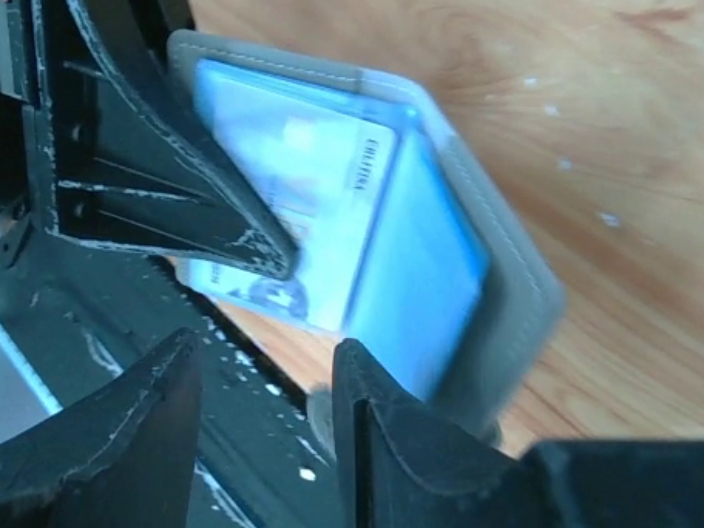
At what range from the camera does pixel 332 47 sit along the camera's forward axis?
306 millimetres

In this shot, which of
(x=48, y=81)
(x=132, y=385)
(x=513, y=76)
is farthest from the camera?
(x=513, y=76)

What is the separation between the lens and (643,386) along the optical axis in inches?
9.51

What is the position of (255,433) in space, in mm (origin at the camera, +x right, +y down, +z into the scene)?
(-48, 84, 325)

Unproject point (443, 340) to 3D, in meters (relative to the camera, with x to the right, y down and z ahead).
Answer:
(0.020, 0.017, 0.149)

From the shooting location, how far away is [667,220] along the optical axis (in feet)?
0.781

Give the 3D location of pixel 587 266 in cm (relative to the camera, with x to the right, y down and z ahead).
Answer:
(8.6, 0.1, 25.1)

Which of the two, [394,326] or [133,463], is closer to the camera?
[133,463]

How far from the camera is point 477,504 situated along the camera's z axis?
0.042 m

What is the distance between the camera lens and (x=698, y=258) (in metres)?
0.234

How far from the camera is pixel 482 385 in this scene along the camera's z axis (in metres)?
0.145

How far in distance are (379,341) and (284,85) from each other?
0.078 meters

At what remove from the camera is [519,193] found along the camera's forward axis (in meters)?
0.264

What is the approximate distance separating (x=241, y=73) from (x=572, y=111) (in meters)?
0.132

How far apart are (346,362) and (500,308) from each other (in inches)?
1.47

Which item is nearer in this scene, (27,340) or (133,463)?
(133,463)

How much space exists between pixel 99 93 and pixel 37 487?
0.497ft

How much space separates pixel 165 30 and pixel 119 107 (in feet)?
0.089

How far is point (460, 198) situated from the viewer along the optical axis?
157 mm

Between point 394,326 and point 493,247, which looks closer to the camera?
point 493,247

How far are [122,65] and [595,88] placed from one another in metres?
0.169

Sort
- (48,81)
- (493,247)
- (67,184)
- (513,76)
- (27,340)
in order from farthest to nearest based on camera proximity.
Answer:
1. (27,340)
2. (513,76)
3. (67,184)
4. (48,81)
5. (493,247)

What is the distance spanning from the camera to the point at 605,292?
9.76 inches
